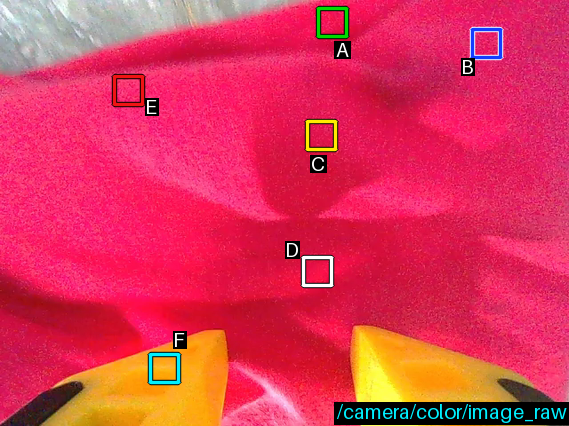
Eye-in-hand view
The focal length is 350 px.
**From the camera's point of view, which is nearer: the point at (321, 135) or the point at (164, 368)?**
The point at (164, 368)

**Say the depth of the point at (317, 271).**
10.6 cm

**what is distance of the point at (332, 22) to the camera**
9.3 cm

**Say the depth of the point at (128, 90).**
9.5 cm

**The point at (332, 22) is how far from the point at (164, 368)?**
9.4 cm

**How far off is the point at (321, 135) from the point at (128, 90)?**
5.5 cm

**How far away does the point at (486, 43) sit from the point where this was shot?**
8.9 cm

